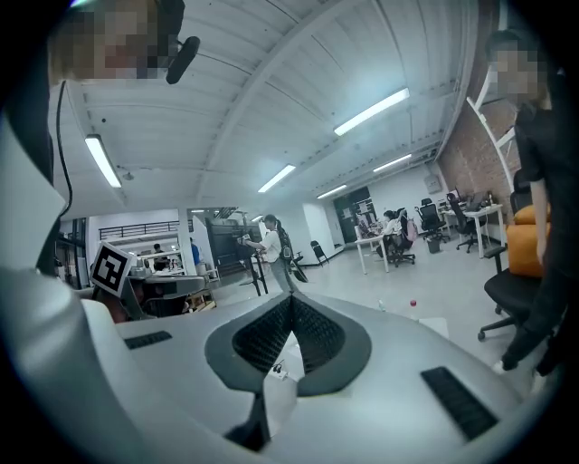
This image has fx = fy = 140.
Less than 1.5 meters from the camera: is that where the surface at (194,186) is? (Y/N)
N.
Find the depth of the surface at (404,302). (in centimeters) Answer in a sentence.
The camera is separated from the surface at (404,302) by 130.3 centimeters.
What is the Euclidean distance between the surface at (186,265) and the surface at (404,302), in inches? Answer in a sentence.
Taking depth into account, the surface at (186,265) and the surface at (404,302) are 170.0 inches apart.
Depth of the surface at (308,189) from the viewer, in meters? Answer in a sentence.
The surface at (308,189) lies at roughly 5.225 meters from the camera.
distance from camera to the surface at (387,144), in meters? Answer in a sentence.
Along the camera's viewing axis, the surface at (387,144) is 2.839 meters out.
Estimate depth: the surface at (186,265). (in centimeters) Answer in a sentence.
The depth of the surface at (186,265) is 284.2 centimeters.
